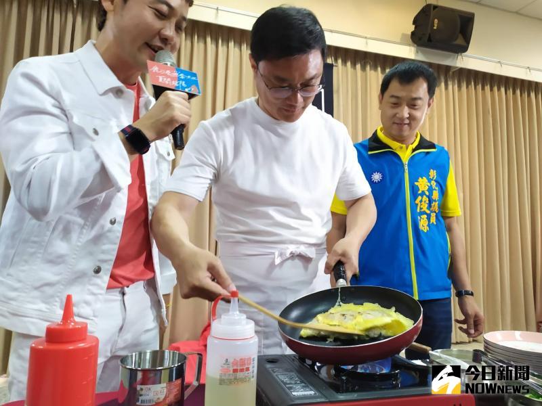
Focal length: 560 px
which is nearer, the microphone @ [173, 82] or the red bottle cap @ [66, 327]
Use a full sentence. Of the microphone @ [173, 82] and the red bottle cap @ [66, 327], the shallower in depth is the red bottle cap.
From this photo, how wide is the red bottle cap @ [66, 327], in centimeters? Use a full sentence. Width-wise, the red bottle cap @ [66, 327] comes in at 6.4 cm.
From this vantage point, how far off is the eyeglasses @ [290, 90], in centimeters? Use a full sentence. From the lens, the eyeglasses @ [290, 90] is about 124.0 cm away.
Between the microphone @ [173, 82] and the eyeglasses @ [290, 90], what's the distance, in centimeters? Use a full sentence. The actual distance between the microphone @ [173, 82] and the eyeglasses @ [290, 90] is close to 26.3 cm.
